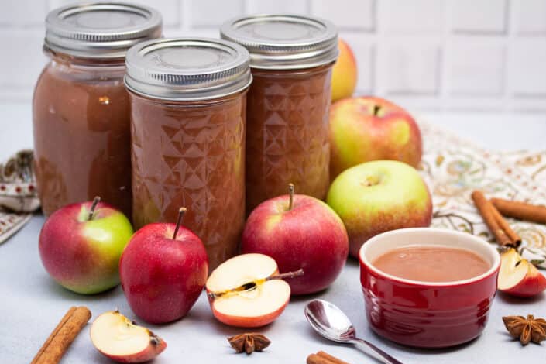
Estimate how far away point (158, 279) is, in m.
0.777
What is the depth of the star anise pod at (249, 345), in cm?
76.2
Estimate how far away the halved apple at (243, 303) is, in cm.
78.4
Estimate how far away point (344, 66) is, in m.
0.962
